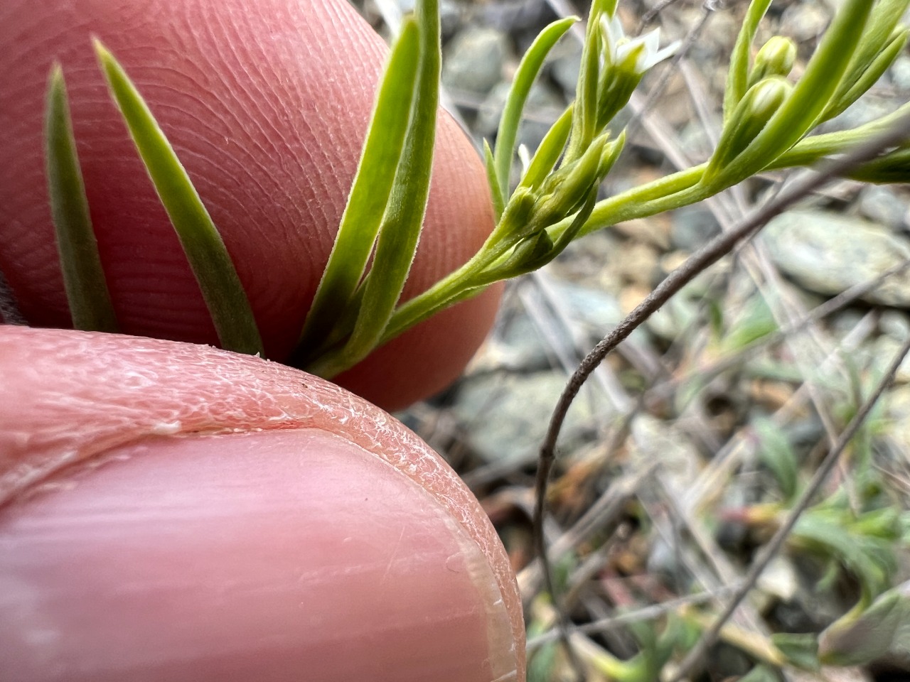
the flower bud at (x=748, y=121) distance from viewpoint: 31 mm
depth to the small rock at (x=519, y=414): 87 mm
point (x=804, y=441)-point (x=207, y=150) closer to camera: point (x=207, y=150)
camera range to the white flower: 31 mm
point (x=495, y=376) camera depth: 94 mm
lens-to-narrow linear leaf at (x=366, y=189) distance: 34 mm
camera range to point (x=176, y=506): 32 mm
